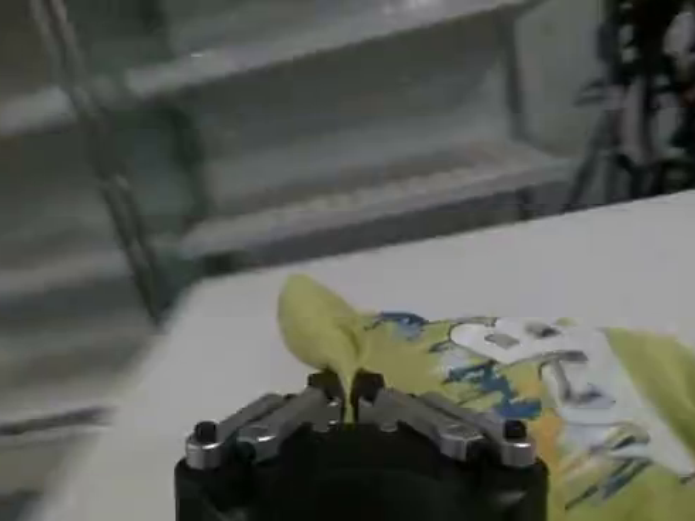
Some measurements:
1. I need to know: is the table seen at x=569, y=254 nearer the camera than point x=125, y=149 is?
yep
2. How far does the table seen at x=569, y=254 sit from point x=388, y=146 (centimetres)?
92.9 centimetres
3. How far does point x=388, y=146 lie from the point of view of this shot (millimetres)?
1350 millimetres
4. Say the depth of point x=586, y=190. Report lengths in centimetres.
139.2 centimetres
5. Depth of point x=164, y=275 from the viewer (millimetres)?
990 millimetres
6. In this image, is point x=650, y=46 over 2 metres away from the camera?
nope
